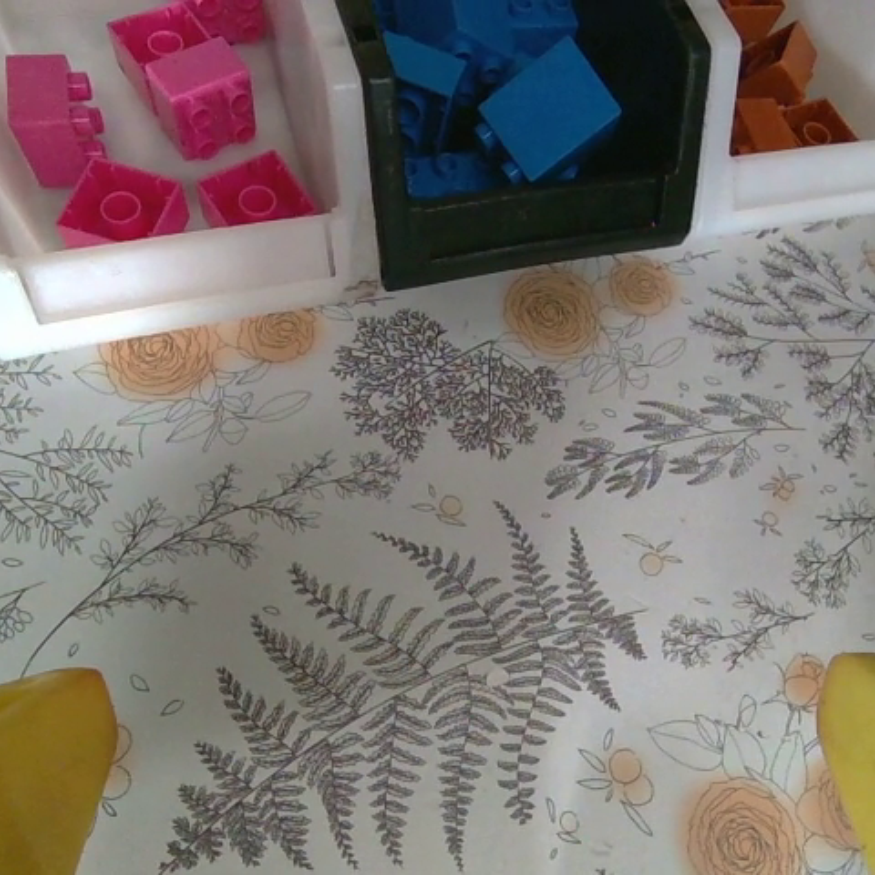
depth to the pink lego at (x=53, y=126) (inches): 9
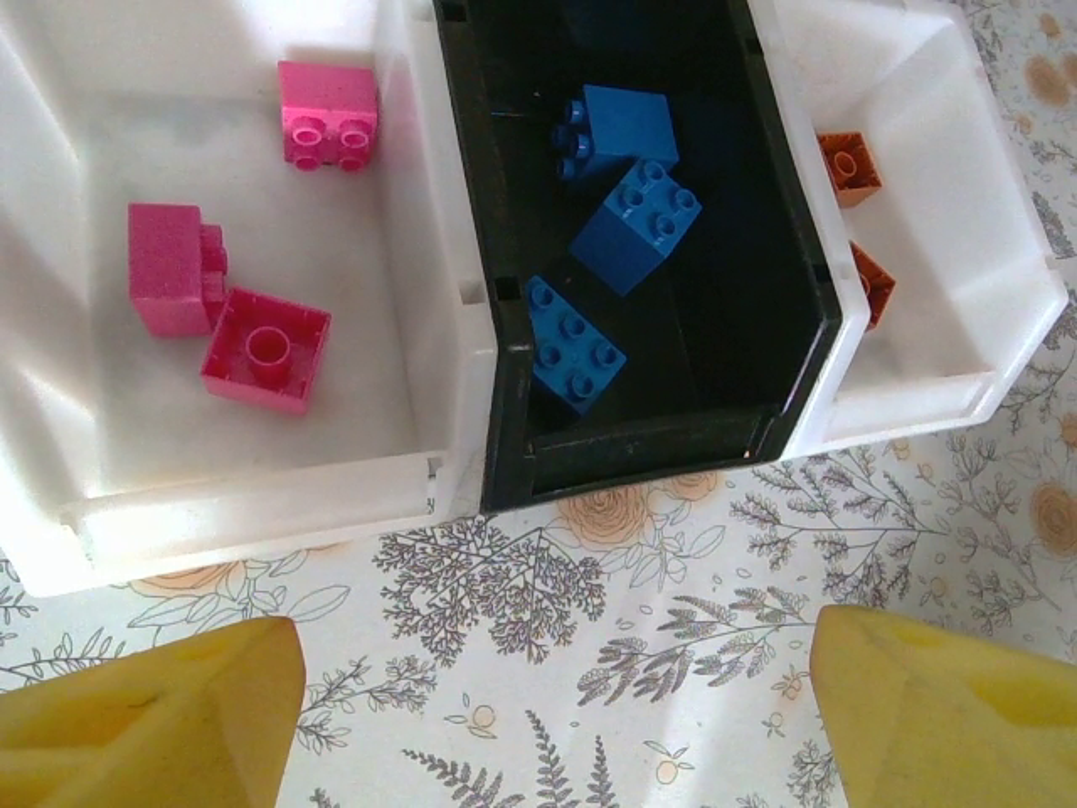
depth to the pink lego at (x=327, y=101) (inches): 9
